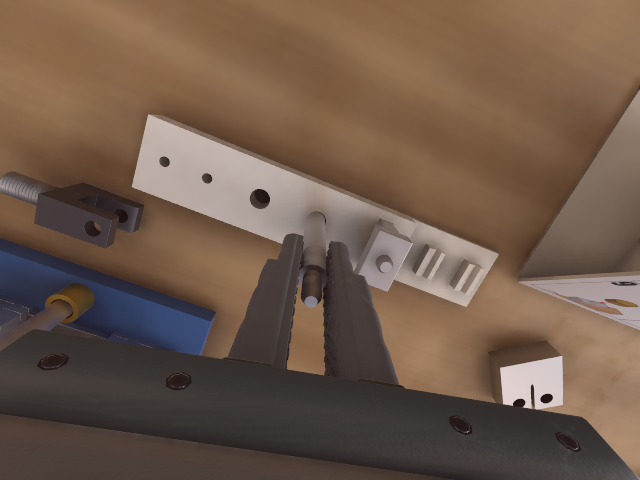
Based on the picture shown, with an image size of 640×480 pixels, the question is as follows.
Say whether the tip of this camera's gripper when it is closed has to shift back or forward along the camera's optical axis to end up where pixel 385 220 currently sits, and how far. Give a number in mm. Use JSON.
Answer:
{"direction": "forward", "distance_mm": 76}

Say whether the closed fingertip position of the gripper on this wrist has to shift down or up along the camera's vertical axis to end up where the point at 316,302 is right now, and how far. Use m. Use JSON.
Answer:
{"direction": "down", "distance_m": 0.019}

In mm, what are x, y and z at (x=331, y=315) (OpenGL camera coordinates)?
(5, -31, -140)

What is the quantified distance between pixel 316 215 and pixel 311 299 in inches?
4.96

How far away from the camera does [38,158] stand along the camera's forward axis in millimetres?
291

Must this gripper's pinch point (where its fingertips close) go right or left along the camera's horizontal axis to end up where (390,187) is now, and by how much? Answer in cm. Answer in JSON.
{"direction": "right", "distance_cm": 6.7}

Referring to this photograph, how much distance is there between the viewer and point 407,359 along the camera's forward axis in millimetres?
358

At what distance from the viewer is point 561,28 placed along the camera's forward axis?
25.9cm

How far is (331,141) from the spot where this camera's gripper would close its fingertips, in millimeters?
123

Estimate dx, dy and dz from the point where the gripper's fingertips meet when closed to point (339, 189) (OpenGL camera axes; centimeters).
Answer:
(2.1, 5.3, -8.1)

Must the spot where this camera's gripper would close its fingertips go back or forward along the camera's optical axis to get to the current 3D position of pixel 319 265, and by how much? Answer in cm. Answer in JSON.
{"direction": "back", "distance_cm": 3.1}

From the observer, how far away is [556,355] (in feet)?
1.079

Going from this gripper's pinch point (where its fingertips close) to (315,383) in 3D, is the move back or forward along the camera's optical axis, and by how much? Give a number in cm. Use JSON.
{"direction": "back", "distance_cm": 13.4}

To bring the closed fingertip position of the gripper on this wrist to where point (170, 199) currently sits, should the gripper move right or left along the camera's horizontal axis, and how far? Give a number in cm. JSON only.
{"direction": "left", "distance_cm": 11.9}

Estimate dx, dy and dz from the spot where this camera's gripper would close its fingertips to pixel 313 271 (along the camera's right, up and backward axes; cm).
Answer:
(0.1, -0.7, 3.3)

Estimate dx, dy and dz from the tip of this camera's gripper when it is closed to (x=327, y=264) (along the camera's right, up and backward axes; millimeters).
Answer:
(8, -4, 17)

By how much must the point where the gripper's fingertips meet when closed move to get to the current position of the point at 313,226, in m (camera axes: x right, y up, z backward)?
(-0.001, 0.020, -0.034)

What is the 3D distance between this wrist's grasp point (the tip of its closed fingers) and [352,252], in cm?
9.1

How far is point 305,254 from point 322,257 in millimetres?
10
